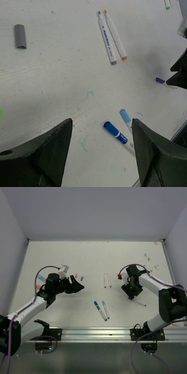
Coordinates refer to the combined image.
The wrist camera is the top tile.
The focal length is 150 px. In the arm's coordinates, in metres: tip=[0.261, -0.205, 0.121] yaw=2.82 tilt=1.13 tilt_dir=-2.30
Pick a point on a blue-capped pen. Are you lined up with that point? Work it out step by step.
Blue-capped pen: at (118, 135)
Where the gripper would land if it went straight down: (56, 118)
Gap right in the image ≈ 0.122 m
Gap up in the image ≈ -0.035 m
Image right, in the arm's axes = (cos(yaw), sin(yaw)) = (cos(2.82), sin(2.82)) = (-0.949, 0.316)
Image up, in the arm's axes = (-sin(yaw), cos(yaw)) = (-0.316, -0.949)
Move = gap right * image right + gap up * image up = 0.122 * (-0.949, 0.316) + (-0.035) * (-0.316, -0.949) = (-0.105, 0.072) m
New position = tip + move = (0.261, -0.205) + (-0.105, 0.072) = (0.156, -0.133) m
Length of the move = sqrt((-0.105)^2 + 0.072^2) = 0.127 m
Lined up (within 0.02 m)? 0.127 >= 0.02, so no
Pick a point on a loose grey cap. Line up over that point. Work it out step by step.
Loose grey cap: at (20, 35)
Where the gripper would land if it went straight down: (56, 118)
Gap right in the image ≈ -0.060 m
Gap up in the image ≈ 0.108 m
Image right, in the arm's axes = (cos(yaw), sin(yaw)) = (cos(2.82), sin(2.82)) = (-0.949, 0.316)
Image up, in the arm's axes = (-sin(yaw), cos(yaw)) = (-0.316, -0.949)
Move = gap right * image right + gap up * image up = -0.060 * (-0.949, 0.316) + 0.108 * (-0.316, -0.949) = (0.023, -0.121) m
New position = tip + move = (0.261, -0.205) + (0.023, -0.121) = (0.284, -0.326) m
Length of the move = sqrt(0.023^2 + (-0.121)^2) = 0.123 m
Lined up before the move (within 0.02 m)? 0.123 >= 0.02, so no
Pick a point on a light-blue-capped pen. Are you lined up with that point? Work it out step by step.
Light-blue-capped pen: at (126, 117)
Where the gripper would land if it went straight down: (56, 118)
Gap right in the image ≈ 0.151 m
Gap up in the image ≈ 0.002 m
Image right, in the arm's axes = (cos(yaw), sin(yaw)) = (cos(2.82), sin(2.82)) = (-0.949, 0.316)
Image up, in the arm's axes = (-sin(yaw), cos(yaw)) = (-0.316, -0.949)
Move = gap right * image right + gap up * image up = 0.151 * (-0.949, 0.316) + 0.002 * (-0.316, -0.949) = (-0.144, 0.046) m
New position = tip + move = (0.261, -0.205) + (-0.144, 0.046) = (0.117, -0.159) m
Length of the move = sqrt((-0.144)^2 + 0.046^2) = 0.151 m
Lined up (within 0.02 m)? 0.151 >= 0.02, so no
